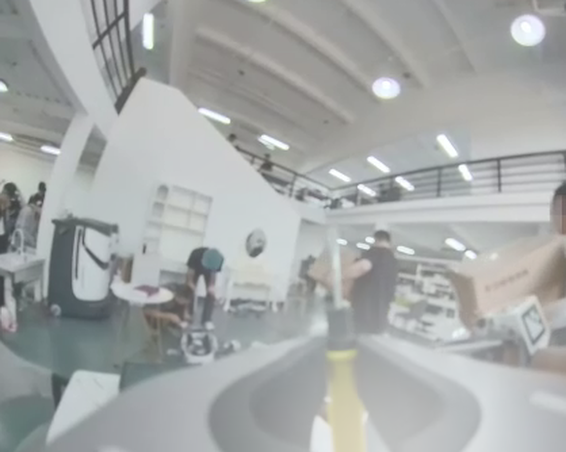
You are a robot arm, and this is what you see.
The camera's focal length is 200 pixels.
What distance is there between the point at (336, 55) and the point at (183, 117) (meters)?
3.73

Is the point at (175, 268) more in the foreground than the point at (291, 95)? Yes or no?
yes

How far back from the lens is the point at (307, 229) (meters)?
7.47

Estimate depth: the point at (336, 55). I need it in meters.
4.10

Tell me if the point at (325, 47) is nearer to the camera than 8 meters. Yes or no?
yes

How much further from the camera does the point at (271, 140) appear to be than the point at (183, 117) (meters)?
4.48

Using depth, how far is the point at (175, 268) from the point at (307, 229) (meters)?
5.19

